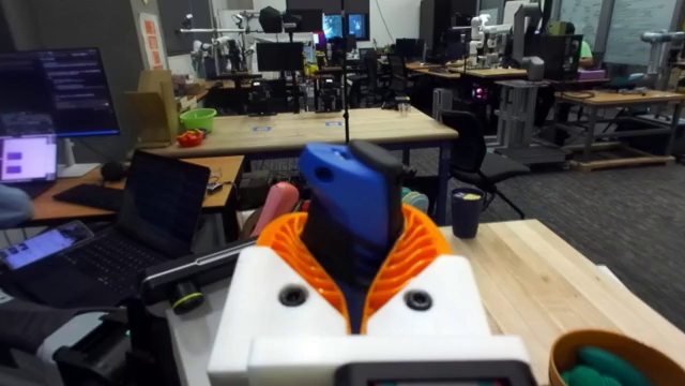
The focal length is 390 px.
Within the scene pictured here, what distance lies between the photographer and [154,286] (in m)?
0.239

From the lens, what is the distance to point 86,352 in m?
0.338

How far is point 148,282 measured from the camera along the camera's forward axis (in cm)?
23.8

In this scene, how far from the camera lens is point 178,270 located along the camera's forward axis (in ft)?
0.802

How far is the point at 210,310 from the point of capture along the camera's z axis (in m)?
0.242
